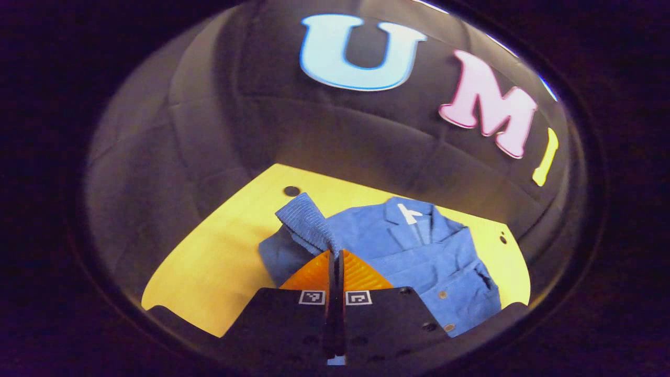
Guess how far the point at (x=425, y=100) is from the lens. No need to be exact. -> about 12 inches
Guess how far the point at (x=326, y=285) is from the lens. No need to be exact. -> about 3 inches
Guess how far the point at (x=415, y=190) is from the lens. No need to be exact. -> about 20 inches
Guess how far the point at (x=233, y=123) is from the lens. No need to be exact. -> about 19 inches
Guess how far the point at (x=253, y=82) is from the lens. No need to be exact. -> about 15 inches
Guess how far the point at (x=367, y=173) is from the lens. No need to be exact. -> about 20 inches
